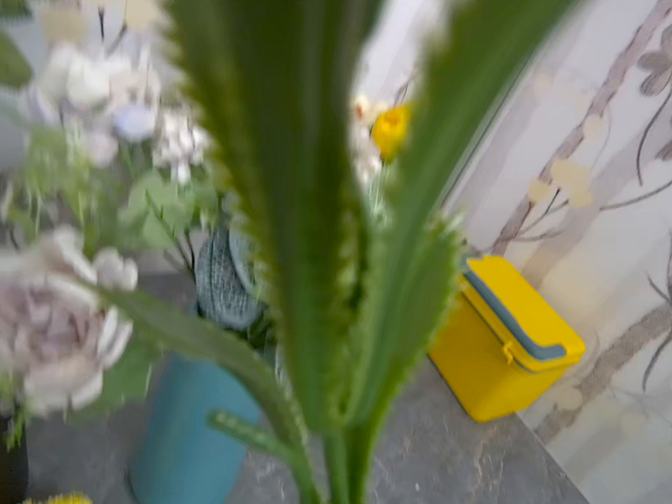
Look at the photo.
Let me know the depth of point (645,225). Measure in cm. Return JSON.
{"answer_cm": 63.2}
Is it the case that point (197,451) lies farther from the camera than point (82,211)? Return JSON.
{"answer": true}
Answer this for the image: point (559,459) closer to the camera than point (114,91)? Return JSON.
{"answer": false}
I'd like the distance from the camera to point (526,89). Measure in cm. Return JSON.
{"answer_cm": 76.1}
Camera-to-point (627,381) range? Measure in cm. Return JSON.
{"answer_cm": 64.9}
